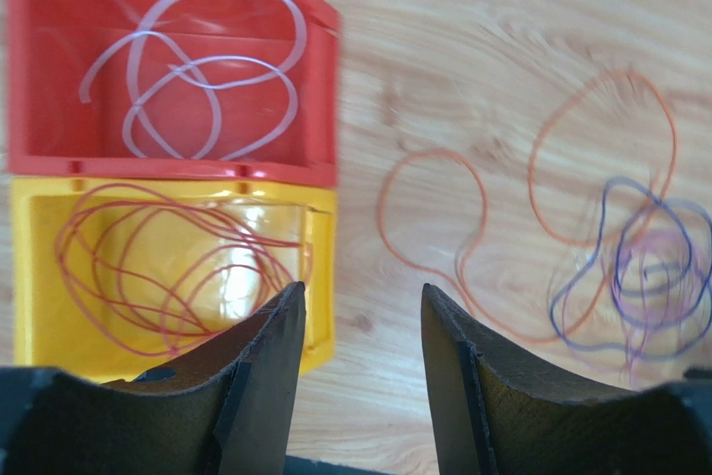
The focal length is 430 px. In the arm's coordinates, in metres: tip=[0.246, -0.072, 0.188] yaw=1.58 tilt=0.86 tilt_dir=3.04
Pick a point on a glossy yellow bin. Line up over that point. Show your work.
Glossy yellow bin: pixel (31, 276)
Where the gripper would land: (336, 264)
Offset right in the image: about -0.169 m
Offset up in the image: about -0.004 m
Image right, in the arm's axes = (cos(yaw), sin(yaw)) = (cos(1.58), sin(1.58)) = (-0.009, 1.000)
Image up, in the arm's axes = (-sin(yaw), cos(yaw)) = (-1.000, -0.009)
Move = offset right * image right + offset up * image up = -0.169 * (-0.009, 1.000) + (-0.004) * (-1.000, -0.009) = (0.006, -0.169) m
New position = tip + move = (0.246, -0.072) + (0.006, -0.169) = (0.252, -0.241) m
Distance to move = sqrt(0.006^2 + (-0.169)^2) = 0.169 m
Lined up before the move (within 0.02 m)? 0.169 >= 0.02, so no
